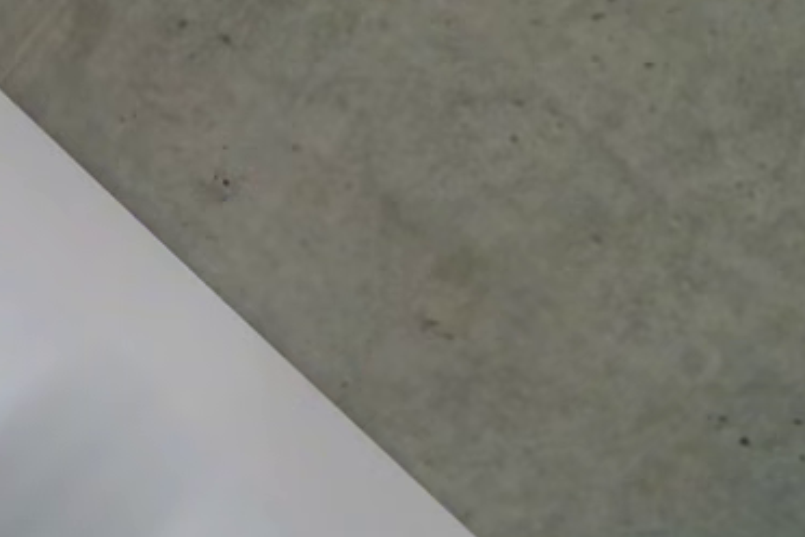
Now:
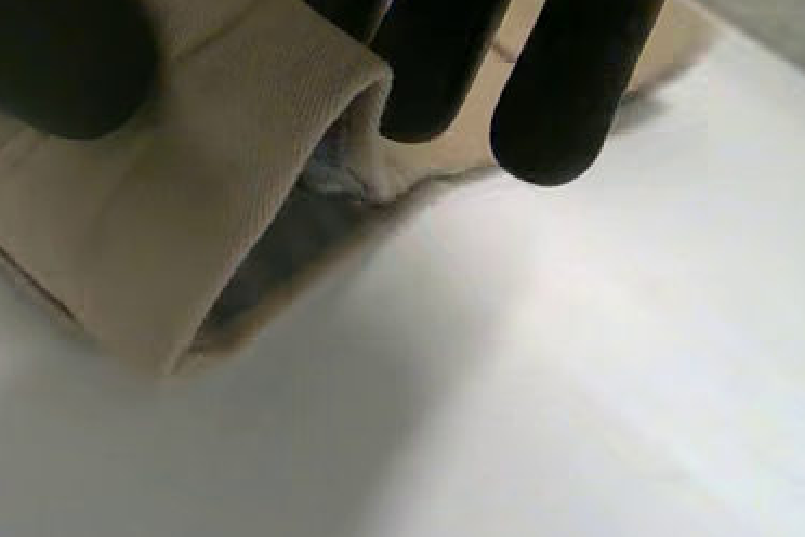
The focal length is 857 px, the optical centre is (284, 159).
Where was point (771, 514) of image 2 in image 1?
out of view
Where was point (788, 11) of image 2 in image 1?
[244, 274]
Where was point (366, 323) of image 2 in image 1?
out of view
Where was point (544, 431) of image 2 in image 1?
out of view
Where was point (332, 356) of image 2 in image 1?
out of view
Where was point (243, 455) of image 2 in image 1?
out of view
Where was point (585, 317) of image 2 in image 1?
out of view
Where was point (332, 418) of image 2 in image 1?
out of view
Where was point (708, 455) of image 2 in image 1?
out of view
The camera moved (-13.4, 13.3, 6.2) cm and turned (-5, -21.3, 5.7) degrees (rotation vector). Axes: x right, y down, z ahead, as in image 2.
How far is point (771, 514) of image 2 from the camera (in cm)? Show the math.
In image 1: out of view, so can't triangulate
Depth by eye ≈ 19.0 cm
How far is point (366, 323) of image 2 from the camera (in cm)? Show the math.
In image 1: out of view, so can't triangulate
Depth by eye ≈ 18.2 cm
